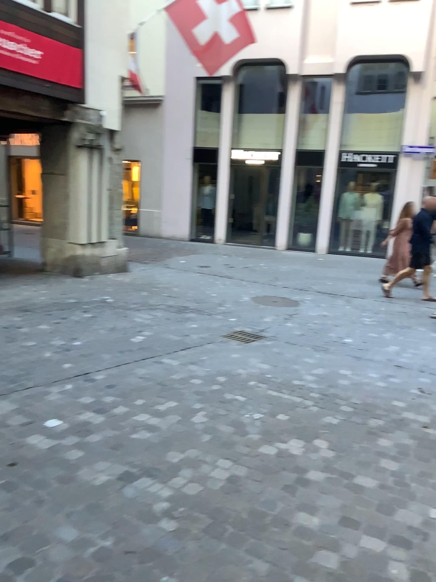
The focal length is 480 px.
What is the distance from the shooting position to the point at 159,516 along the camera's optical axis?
6.71ft

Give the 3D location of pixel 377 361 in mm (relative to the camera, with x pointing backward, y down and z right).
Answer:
(-4680, 746, 1552)

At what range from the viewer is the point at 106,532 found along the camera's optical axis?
191cm

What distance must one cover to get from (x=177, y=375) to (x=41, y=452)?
4.86 ft

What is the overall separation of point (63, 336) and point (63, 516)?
2.77 metres

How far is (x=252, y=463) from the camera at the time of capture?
255 cm

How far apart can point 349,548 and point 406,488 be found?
2.10 feet

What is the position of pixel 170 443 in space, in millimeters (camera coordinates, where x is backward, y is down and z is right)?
(-2697, 887, -262)

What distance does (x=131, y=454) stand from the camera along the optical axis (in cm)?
254

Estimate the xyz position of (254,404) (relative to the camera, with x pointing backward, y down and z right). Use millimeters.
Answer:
(-3365, 837, 260)

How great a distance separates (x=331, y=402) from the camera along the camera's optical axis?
140 inches

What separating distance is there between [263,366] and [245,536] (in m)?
2.33

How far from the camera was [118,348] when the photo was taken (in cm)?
441

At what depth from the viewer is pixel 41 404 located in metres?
3.07

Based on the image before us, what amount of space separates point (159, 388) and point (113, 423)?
65cm

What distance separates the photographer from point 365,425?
10.5ft

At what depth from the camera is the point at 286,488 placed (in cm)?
234
